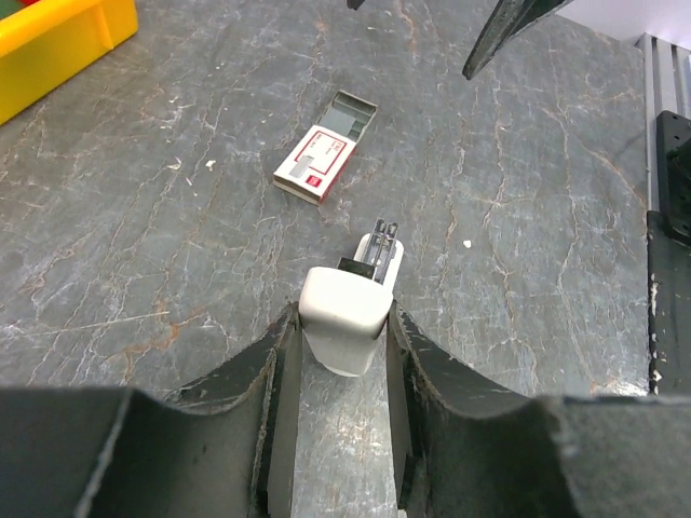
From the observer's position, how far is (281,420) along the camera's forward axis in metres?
0.09

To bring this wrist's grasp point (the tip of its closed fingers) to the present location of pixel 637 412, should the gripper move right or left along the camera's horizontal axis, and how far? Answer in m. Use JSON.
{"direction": "right", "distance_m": 0.025}

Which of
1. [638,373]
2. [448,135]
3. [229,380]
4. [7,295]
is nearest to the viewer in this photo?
[229,380]

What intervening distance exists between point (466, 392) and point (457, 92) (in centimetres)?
41.7

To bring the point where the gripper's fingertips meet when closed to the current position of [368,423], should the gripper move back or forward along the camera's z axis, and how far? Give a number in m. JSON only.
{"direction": "forward", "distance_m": 0.089}

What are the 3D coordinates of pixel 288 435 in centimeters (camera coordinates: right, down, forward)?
(-1.5, 4.1, 9.8)

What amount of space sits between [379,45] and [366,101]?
11.7cm

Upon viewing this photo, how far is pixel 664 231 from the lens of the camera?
1.240 feet

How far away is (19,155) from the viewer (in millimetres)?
286

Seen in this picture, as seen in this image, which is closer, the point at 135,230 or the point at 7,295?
the point at 7,295

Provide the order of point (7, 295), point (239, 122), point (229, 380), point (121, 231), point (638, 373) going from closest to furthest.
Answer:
point (229, 380) → point (7, 295) → point (121, 231) → point (638, 373) → point (239, 122)

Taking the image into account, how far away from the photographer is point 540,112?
443mm

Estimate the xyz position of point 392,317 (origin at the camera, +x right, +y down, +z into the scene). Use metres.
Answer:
(0.012, 0.017, 0.127)

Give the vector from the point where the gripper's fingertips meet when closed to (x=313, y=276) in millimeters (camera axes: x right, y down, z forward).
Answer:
(-9, -14, -19)

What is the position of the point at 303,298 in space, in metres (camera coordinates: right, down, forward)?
(-0.015, 0.012, 0.129)

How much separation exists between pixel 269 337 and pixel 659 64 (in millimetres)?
688

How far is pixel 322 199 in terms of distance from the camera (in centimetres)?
31.4

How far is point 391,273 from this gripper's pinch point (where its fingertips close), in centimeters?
11.7

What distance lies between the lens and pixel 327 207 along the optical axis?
31.6cm

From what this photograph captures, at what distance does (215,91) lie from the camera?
14.14 inches

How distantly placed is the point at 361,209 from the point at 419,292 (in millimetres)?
78

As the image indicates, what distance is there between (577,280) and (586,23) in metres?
0.49

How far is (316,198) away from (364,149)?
0.08m

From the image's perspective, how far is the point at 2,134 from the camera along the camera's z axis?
0.959 ft

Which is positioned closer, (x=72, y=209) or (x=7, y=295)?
(x=7, y=295)

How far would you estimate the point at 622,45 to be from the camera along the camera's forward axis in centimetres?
57.2

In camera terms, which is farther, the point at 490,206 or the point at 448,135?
the point at 448,135
